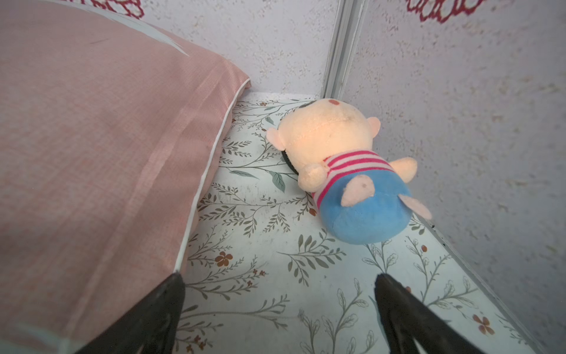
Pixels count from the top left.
> i need the depth for pixel (x=515, y=260)
Measure in centimetres. Answer in JSON.
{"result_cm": 20.3}
> From this vantage point, how far off is pixel (x=73, y=34) (centimetres)? Answer in JSON.
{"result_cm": 14.7}
> Estimate the distance that separates pixel (x=391, y=256) and pixel (x=362, y=165). Measure in centimetres. Answer in JSON.
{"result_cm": 9.6}
> Does pixel (x=207, y=198) sit beyond the 10 centimeters mark from the camera? Answer in JSON.
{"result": true}
> Quick one: depth of pixel (x=468, y=26) (centimetres)? Answer in JSON.
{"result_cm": 22.6}
